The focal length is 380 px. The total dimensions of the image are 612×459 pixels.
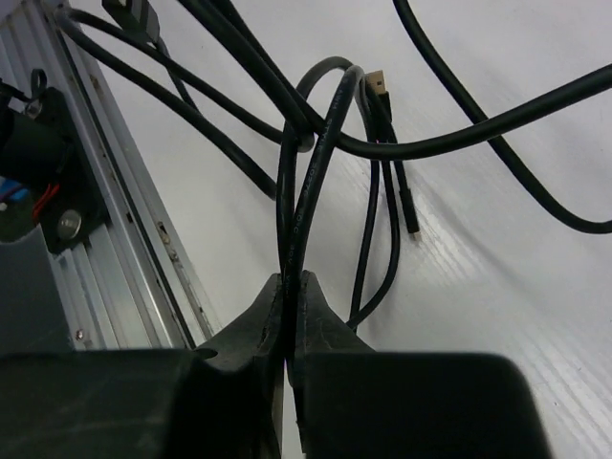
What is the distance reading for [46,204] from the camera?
0.372m

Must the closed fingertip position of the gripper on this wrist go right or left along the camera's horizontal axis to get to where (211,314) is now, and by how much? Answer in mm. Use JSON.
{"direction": "left", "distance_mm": 67}

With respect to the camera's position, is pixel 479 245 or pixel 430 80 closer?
pixel 479 245

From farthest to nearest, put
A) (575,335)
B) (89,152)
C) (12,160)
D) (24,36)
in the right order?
(24,36) > (89,152) > (12,160) > (575,335)

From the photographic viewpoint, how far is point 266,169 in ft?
0.985

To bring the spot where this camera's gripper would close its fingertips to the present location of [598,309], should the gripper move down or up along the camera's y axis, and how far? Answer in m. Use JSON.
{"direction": "down", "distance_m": 0.023}

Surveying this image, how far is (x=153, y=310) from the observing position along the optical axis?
0.302 metres

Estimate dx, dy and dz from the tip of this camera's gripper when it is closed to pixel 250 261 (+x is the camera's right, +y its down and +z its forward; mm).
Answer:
(-38, 3, 136)

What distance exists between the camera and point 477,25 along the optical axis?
26.8 cm

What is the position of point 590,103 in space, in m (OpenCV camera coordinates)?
(0.174, -0.079, 0.229)

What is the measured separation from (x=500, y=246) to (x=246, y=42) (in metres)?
0.195

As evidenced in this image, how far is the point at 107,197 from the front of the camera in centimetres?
34.4

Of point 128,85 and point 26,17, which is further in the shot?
point 26,17

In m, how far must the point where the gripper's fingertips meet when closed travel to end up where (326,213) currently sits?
0.129

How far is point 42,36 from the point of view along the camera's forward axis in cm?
45.8

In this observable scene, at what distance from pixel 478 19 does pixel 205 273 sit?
27.7 centimetres

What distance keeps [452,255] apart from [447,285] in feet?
0.062

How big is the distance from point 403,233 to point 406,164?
0.049 meters

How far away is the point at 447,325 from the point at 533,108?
154 mm

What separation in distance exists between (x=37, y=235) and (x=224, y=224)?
0.717ft

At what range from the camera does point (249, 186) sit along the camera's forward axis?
0.301 metres

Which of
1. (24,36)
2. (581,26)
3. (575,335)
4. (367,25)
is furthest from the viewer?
(24,36)

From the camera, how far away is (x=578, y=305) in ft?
0.677

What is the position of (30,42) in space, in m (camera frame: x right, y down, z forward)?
(-0.346, -0.236, 0.466)

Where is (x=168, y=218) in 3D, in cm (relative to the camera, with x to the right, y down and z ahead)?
(-11.9, -1.2, 32.3)

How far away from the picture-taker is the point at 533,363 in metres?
0.207
